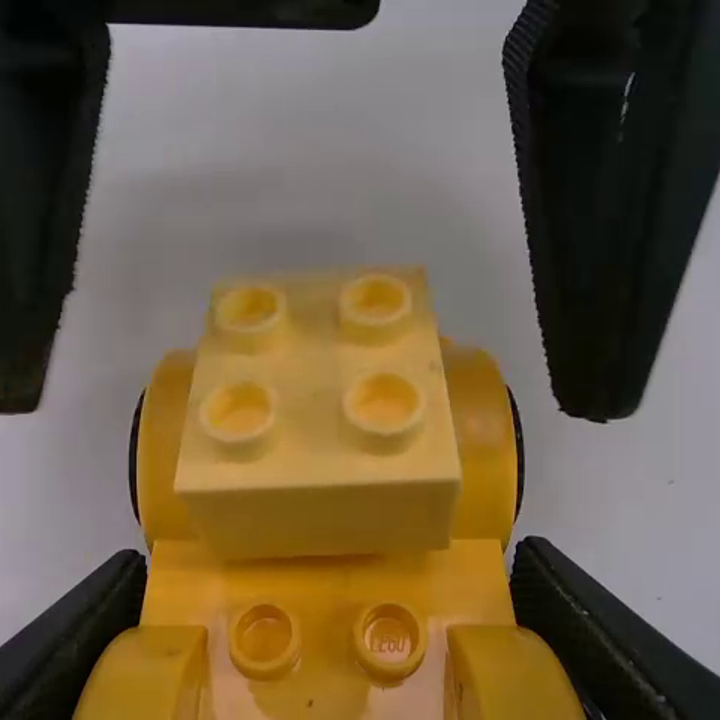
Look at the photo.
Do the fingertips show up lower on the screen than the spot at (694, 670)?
No
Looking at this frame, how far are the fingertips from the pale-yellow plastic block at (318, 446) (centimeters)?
Approximately 3.8 cm
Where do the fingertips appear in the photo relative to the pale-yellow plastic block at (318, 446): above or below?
Below
